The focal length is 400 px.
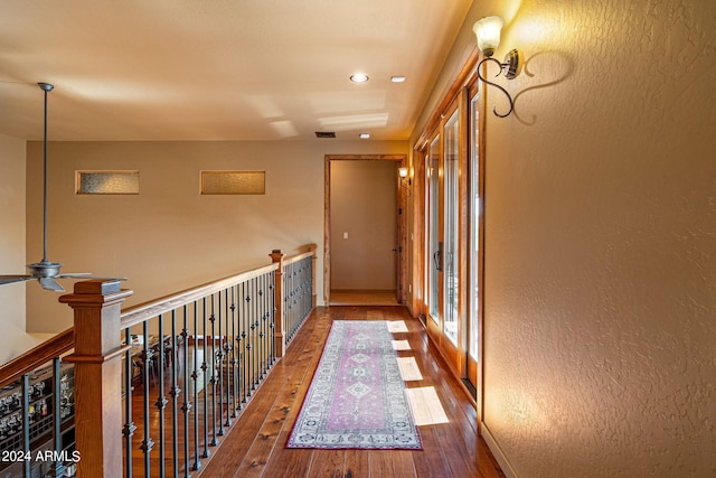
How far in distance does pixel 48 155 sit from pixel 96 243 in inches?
61.8

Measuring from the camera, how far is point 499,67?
2.02 m

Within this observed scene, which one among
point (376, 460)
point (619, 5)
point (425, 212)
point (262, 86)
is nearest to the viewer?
point (619, 5)

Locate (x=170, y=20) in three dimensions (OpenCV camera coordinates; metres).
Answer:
(-1.26, -1.47, 2.72)

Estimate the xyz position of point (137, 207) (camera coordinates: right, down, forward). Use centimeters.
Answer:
(-346, -49, 632)

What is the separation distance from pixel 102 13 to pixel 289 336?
312 cm

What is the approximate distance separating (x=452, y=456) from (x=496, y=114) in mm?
1696

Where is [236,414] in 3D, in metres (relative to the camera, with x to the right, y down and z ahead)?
(-0.75, 1.09, 2.51)

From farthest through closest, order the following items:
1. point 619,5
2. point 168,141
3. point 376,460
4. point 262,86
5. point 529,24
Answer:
1. point 168,141
2. point 262,86
3. point 376,460
4. point 529,24
5. point 619,5

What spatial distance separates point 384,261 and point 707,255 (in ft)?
23.3

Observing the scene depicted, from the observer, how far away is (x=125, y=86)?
156 inches

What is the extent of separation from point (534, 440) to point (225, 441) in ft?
5.18

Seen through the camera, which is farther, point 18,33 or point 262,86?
point 262,86

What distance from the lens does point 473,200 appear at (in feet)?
9.45

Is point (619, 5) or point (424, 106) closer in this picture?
point (619, 5)

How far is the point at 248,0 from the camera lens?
2.47 metres

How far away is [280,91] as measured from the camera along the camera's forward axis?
4.08 meters

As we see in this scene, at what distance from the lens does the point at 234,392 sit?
2.48m

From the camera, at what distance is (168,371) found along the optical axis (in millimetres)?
6426

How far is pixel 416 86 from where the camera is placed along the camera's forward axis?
4.00m

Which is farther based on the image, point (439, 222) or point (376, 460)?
point (439, 222)

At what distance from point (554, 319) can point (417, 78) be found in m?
2.96

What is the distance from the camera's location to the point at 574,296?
4.23 ft
